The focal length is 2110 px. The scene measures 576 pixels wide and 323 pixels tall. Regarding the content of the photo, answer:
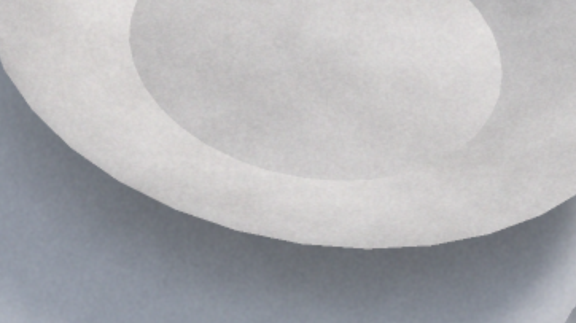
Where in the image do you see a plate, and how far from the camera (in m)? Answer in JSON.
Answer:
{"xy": [319, 26], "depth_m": 0.602}

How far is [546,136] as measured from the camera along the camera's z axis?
0.569 m

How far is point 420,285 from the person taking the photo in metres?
0.541

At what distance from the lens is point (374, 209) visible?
541 millimetres

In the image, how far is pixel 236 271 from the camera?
0.537 meters

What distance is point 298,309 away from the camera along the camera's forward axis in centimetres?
53.0

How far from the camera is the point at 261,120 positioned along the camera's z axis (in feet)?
1.876
